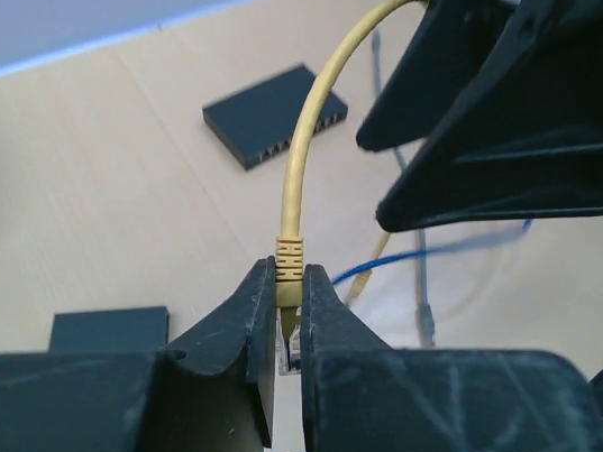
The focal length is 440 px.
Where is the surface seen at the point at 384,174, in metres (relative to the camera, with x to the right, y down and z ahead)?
(0.103, -0.064, 0.542)

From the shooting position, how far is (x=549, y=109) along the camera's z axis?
0.134 m

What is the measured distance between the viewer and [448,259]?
487mm

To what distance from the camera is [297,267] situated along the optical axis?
0.432 ft

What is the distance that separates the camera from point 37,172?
1.668 feet

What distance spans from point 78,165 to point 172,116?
129 mm

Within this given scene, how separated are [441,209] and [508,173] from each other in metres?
0.025

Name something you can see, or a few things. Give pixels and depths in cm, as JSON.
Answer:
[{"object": "black network switch", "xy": [275, 117], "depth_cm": 54.2}]

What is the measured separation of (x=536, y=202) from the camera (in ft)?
0.488

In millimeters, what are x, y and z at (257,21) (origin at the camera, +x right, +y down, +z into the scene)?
(-68, -317, 676)

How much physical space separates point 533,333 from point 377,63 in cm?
41.5

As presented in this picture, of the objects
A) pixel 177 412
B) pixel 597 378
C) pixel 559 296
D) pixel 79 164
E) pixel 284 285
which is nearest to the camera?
pixel 177 412

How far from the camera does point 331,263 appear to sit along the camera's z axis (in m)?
0.475

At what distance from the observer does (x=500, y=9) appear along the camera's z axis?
0.610 feet

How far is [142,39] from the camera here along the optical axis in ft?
2.089

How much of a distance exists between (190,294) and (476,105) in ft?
1.215

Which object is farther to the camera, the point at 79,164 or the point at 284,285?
the point at 79,164

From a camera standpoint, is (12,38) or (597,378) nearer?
(597,378)
